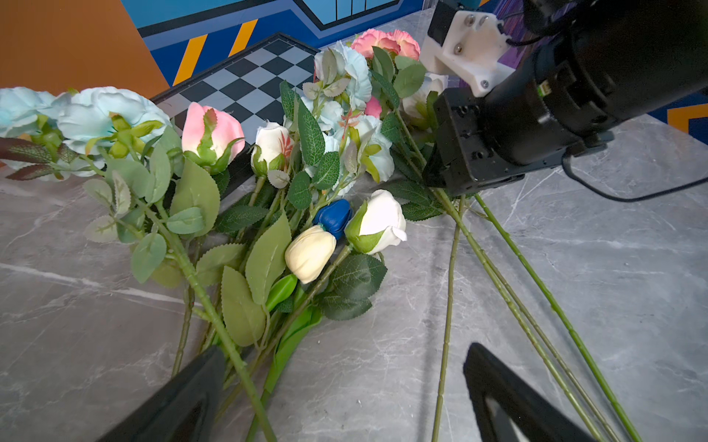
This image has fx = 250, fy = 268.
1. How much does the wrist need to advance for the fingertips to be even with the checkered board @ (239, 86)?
30.7 centimeters.
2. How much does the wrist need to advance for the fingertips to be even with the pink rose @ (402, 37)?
28.0 centimeters.
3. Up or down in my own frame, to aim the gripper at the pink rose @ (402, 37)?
Up.
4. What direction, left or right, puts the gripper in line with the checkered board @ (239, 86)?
Left.
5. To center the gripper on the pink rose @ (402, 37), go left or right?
Right.
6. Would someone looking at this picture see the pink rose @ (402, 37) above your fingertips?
Yes.
